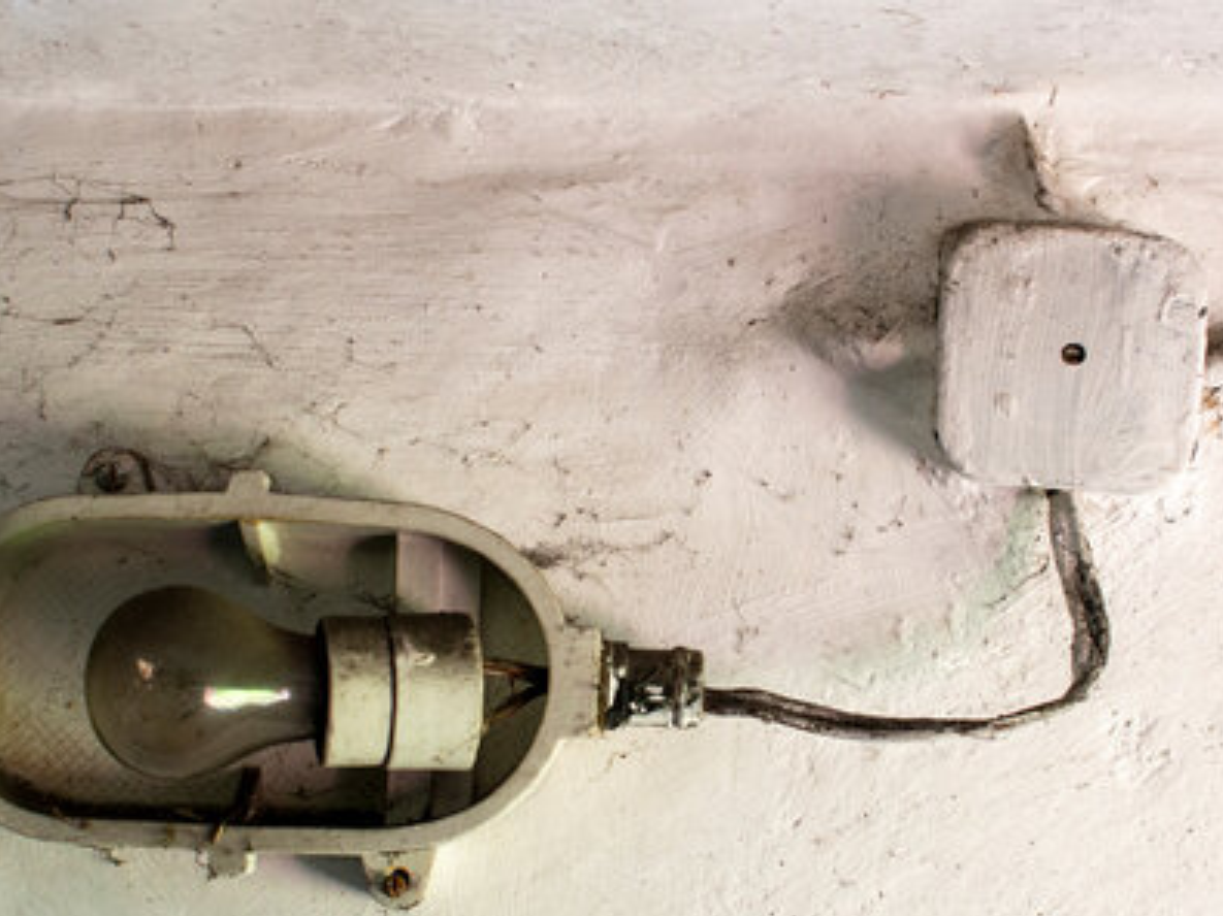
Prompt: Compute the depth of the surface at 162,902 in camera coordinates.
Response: Its depth is about 0.736 metres.

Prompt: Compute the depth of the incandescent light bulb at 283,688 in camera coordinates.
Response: Its depth is about 0.684 metres.

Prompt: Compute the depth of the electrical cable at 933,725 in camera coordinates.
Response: Its depth is about 0.732 metres.

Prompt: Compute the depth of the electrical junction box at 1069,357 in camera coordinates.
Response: Its depth is about 0.710 metres.

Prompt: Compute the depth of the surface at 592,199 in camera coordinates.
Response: Its depth is about 0.752 metres.

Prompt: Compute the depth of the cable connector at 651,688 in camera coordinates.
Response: Its depth is about 0.708 metres.

